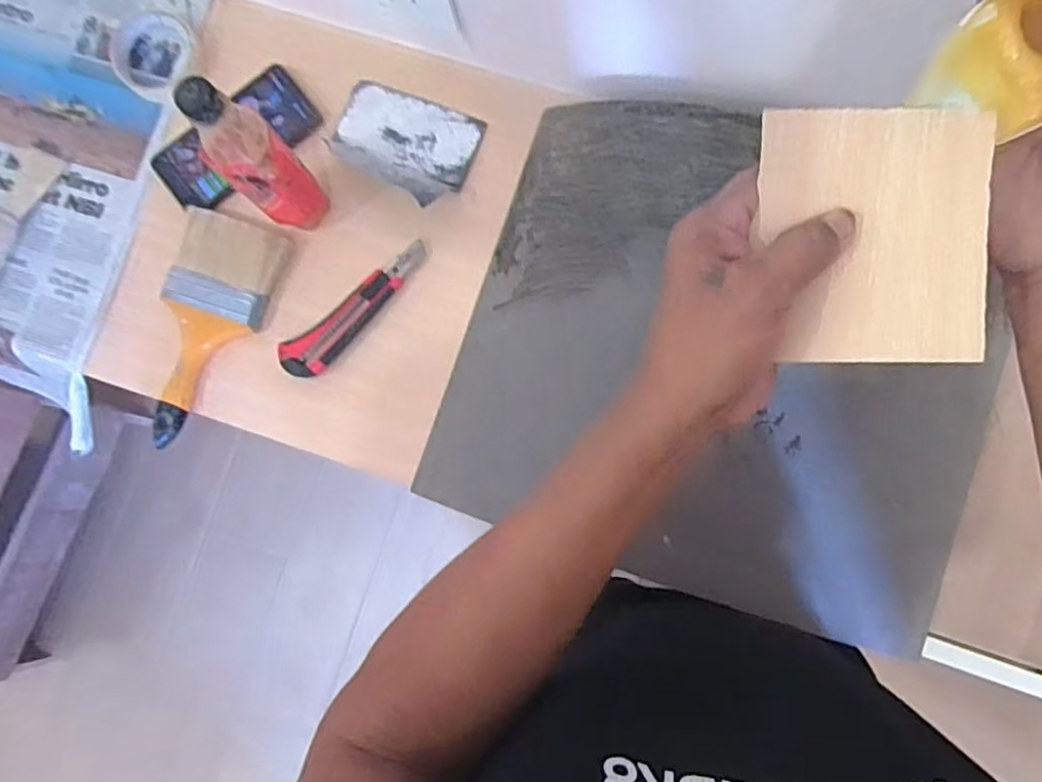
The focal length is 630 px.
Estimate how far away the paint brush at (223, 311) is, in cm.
60.5
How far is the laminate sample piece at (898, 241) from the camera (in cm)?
30.2
